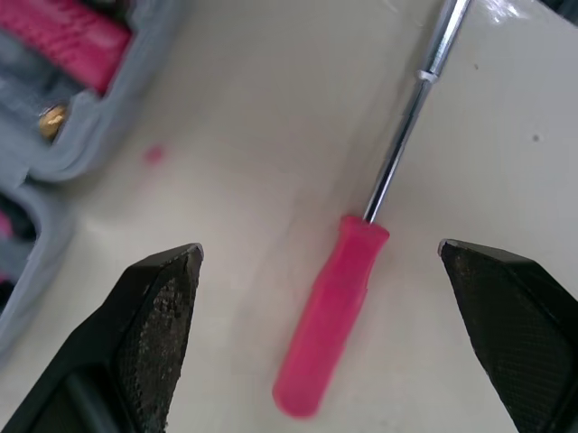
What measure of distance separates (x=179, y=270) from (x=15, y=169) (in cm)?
8.2

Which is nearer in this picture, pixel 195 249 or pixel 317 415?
pixel 195 249

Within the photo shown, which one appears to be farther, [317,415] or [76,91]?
[317,415]

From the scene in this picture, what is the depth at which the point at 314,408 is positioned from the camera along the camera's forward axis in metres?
0.15

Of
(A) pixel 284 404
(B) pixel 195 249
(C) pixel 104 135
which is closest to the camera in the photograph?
(B) pixel 195 249

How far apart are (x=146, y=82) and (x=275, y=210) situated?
6.5 centimetres

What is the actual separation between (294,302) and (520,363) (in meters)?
0.09

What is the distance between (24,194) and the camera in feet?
0.41

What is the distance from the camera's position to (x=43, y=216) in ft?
0.41

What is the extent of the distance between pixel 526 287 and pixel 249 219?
0.309 ft

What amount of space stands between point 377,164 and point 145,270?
0.300 feet

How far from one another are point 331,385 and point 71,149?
0.429 ft

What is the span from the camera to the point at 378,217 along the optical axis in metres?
0.14

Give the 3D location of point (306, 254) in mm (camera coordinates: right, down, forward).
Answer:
(5, 14, 140)

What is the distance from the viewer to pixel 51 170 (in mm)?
118

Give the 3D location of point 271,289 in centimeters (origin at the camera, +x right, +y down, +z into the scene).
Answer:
(-0.9, 2.8, 14.3)

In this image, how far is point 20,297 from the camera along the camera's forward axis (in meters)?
0.13

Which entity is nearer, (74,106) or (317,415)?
(74,106)

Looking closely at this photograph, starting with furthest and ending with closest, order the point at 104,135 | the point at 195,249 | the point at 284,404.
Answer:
the point at 284,404, the point at 104,135, the point at 195,249

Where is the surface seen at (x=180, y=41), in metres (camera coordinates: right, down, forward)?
(-0.039, -0.061, 0.121)

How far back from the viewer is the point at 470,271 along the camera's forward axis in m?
0.09

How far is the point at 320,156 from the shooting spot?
0.13 meters

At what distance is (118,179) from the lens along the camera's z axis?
0.13m
